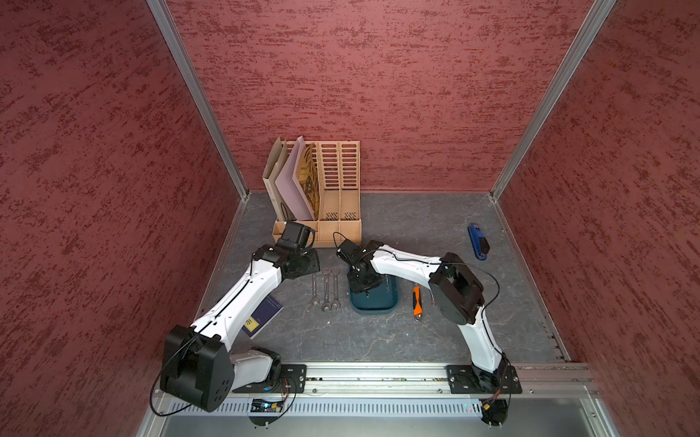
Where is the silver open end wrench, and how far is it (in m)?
(336, 303), 0.897 m
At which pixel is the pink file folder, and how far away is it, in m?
(290, 190), 0.934 m
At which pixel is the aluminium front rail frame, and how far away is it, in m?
(333, 390), 0.746 m
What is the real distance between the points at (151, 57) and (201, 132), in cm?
26.3
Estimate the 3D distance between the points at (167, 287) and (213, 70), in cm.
69.3
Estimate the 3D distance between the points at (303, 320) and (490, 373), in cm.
55.0
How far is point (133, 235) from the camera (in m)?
0.656
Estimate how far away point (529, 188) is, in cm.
104.5
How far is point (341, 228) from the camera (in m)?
1.012
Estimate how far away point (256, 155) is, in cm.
111.5
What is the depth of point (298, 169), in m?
0.914
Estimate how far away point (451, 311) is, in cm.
54.4
